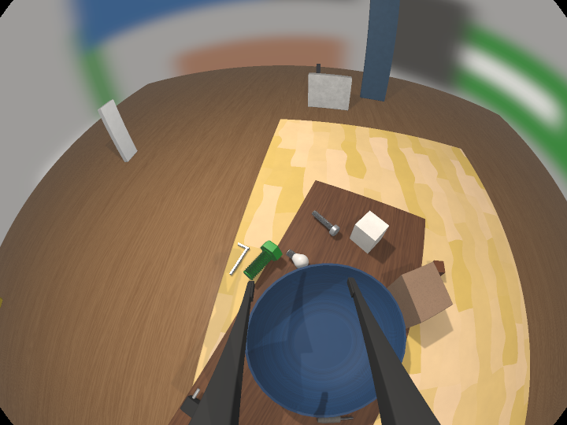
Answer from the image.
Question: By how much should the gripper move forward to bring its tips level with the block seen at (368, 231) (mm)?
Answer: 157 millimeters.

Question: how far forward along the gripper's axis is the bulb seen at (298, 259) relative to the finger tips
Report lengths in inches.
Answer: 5.4 inches.

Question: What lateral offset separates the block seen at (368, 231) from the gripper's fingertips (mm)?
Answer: Right by 120 millimeters.

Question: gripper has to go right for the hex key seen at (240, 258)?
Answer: No.

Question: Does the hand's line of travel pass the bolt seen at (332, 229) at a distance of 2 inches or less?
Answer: No.

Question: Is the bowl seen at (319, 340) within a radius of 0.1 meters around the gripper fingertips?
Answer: No.

